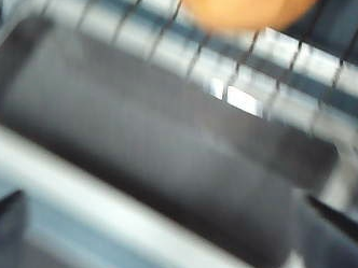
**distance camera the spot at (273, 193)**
30.4 centimeters

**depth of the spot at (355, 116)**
27.6 centimeters

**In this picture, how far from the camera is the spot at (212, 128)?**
31.7 centimeters

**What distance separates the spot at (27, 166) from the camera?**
27.1 centimeters

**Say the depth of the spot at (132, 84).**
32.9 centimeters

